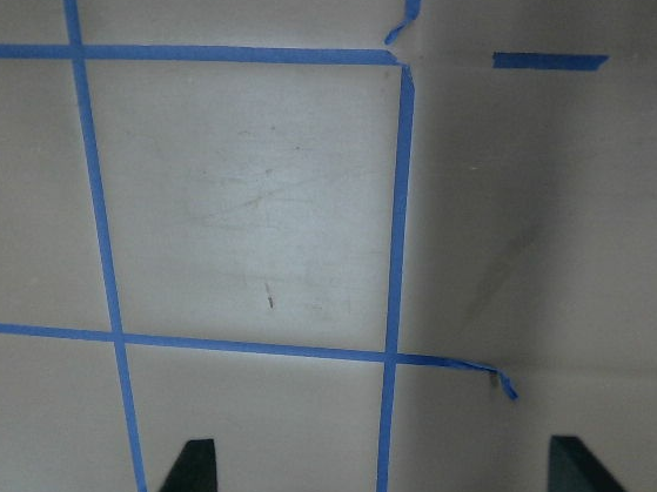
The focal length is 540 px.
Operator: How far back from the lens is pixel [450, 224]?
Robot: 40.7 cm.
Operator: How do pixel [263, 234] and pixel [307, 9] compare, which is closer to the camera?
Robot: Pixel [307, 9].
Operator: the depth at pixel [575, 423]?
Robot: 45.5 cm.
Operator: What's the distance to pixel [123, 69] from the camera position?
Robot: 39.8 cm.
Operator: Guess how far pixel [180, 352] is from the lens.
Robot: 48.4 cm.
Operator: I'd like the distance from the camera to pixel [406, 450].
Robot: 48.9 cm.
Operator: Estimate the distance that separates pixel [307, 9] and pixel [575, 423].
Robot: 39.2 cm.
